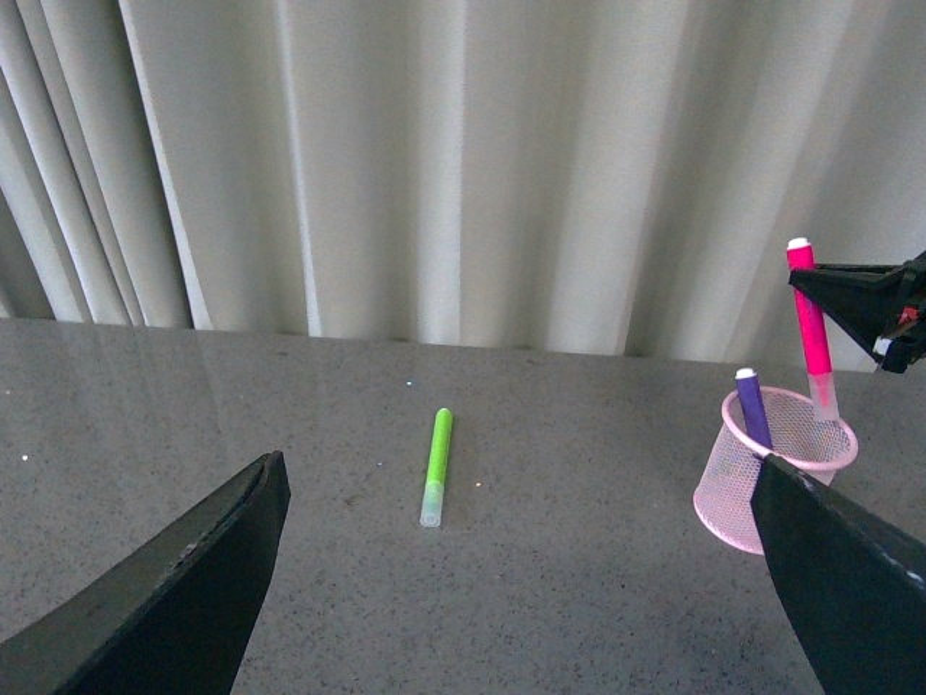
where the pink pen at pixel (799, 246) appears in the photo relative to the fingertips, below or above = Above.
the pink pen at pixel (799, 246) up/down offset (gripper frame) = 0.049 meters down.
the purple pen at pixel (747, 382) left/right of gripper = Right.
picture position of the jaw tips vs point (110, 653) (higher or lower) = Higher.
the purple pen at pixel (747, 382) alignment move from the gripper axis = 0.202 meters to the right / 0.160 meters down.
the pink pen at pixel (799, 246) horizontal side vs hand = Right.
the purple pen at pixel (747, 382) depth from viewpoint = 0.425 meters.
